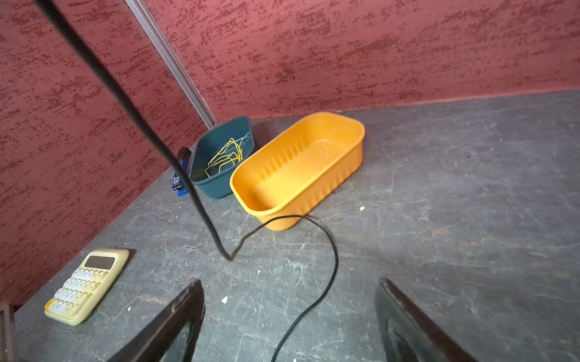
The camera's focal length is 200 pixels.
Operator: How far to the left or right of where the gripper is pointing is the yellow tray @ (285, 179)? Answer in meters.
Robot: 0.001 m right
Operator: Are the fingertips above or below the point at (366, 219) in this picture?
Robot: below
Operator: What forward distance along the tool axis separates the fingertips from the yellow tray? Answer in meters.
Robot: 0.319 m
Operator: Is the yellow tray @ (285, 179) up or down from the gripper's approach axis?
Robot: down
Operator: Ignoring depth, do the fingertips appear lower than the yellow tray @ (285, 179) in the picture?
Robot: yes
